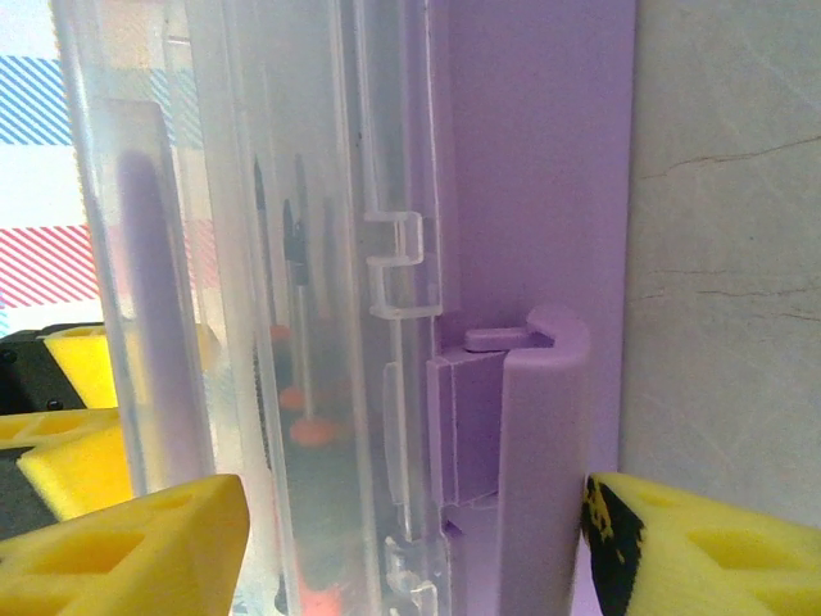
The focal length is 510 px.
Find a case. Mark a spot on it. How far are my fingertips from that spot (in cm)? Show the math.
Where the fingertips would meet: pixel (412, 499), depth ~ 9.3 cm
Case: pixel (349, 186), depth ~ 9.4 cm
Ahead = object depth - fingertip depth = 9.4 - 9.3 = 0.1 cm
Right of the fingertips ~ -1.2 cm
Down from the fingertips ~ -5.8 cm
Distance = sqrt(ahead**2 + right**2 + down**2) = sqrt(0.1**2 + (-1.2)**2 + (-5.8)**2) = 5.9 cm
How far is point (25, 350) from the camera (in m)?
0.20
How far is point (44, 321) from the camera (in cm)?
57.5
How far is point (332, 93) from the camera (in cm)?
9.0
